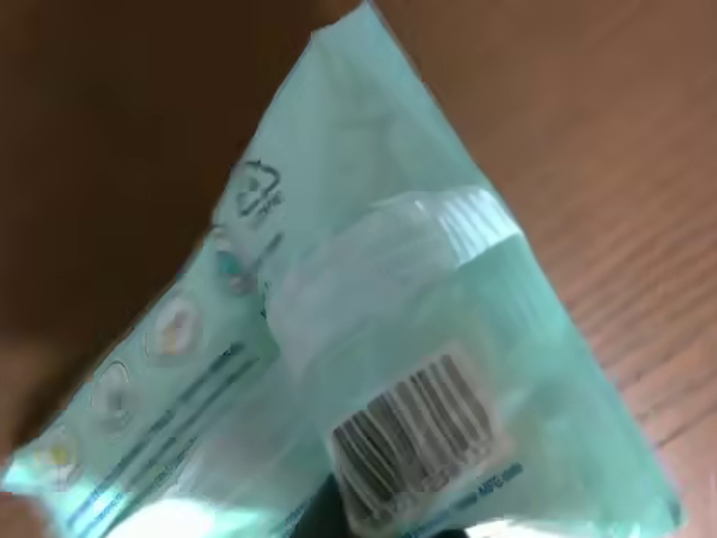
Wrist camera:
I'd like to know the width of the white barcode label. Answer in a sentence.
Side to side, the width of the white barcode label is about 15 mm.
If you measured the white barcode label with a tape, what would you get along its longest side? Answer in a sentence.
The estimated length of the white barcode label is 23 mm.
